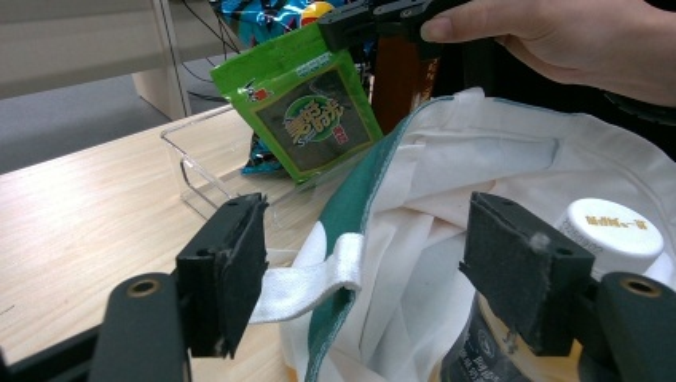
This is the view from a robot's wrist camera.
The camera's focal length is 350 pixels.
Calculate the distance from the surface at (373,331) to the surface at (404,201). 10.7 centimeters
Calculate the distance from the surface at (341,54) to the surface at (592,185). 25.1 centimeters
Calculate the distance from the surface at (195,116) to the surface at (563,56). 40.2 centimeters
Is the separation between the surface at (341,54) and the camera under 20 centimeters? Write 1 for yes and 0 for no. 0
